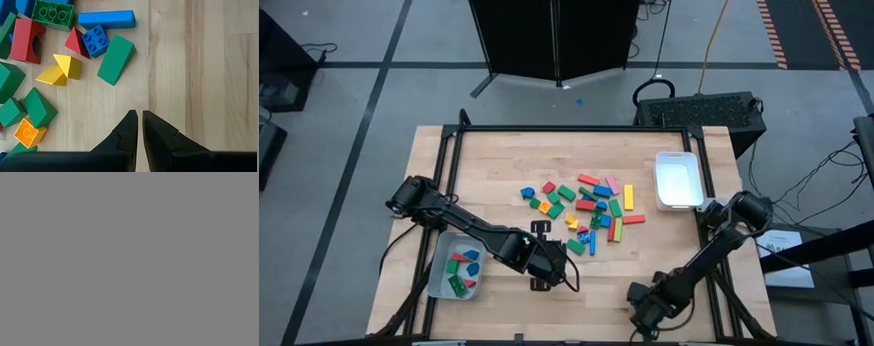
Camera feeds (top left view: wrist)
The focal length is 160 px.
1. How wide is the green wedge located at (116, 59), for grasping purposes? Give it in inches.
1.3 inches
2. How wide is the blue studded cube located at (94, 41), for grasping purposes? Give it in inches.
1.3 inches
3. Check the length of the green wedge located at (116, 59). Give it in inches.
2.5 inches
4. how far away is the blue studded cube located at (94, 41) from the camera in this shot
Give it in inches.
8.8 inches
